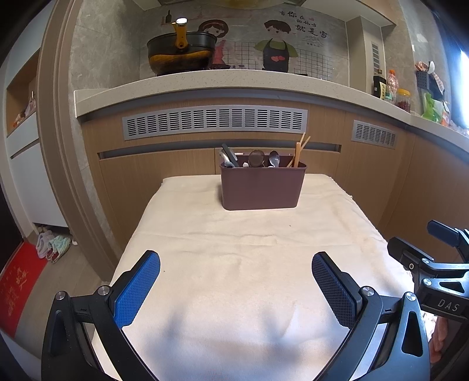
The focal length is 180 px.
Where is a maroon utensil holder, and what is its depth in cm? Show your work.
Pixel: (249, 188)
Edges: (221, 183), (303, 180)
Size in the image = sqrt((303 - 221)^2 + (183 - 180)^2) = 82 px
True size ≈ 17.7 cm
Depth = focal length * true size / size in the image = 180 * 17.7 / 82 = 38.9 cm
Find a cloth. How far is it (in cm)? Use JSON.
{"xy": [235, 304], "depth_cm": 21.1}
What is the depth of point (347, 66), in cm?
79.8
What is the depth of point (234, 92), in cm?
45.1
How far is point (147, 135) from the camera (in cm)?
49.4
